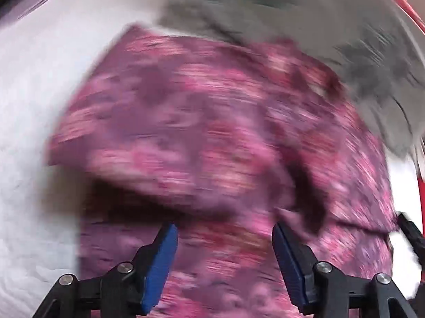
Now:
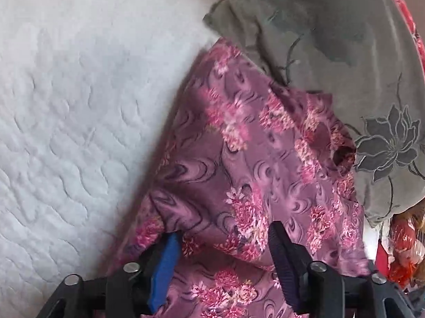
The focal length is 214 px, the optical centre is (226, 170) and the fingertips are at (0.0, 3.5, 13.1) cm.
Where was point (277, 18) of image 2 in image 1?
out of view
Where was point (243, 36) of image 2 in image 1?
[193, 21]
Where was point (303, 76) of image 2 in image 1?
[258, 30]
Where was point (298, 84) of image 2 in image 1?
[257, 39]
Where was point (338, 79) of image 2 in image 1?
[292, 21]
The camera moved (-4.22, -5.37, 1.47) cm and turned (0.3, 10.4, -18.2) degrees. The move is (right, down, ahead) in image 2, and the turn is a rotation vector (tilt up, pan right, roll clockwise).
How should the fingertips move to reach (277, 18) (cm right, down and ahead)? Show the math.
In image 1: out of view, so can't triangulate
Depth by eye ≈ 20.6 cm
Right of the camera ≈ 6.3 cm
Down from the camera ≈ -18.6 cm
Offset = (right, down, depth) - fingertips = (6.3, -18.6, 20.6) - (0.0, 3.5, 13.1) = (6.3, -22.1, 7.5) cm
Is that point where the fingertips would close? no
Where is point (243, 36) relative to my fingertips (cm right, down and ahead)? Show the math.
In image 1: (193, 21)
Lens distortion: noticeable, but triangulation still works here
With the camera's turn undone = (193, 21) rotated by (-0.3, -10.4, 18.2) degrees = (203, 10)
Disparity in x = 203 - 243 = -40 px
Pixels from centre = 203 - 226 = -23 px
Depth = (focal length · move right - pixels from centre · move ahead) / disparity = (214 · (-4.22) - (-23) · 1.47) / (-40) = (-903.08 - (-33.81)) / (-40) = -869.27 / (-40) = 21.7 cm
Right of the camera ≈ 2.1 cm
Down from the camera ≈ -16.0 cm
Offset = (right, down, depth) - fingertips = (2.1, -16.0, 21.7) - (0.0, 3.5, 13.1) = (2.1, -19.5, 8.6) cm
Is that point where the fingertips would close? no
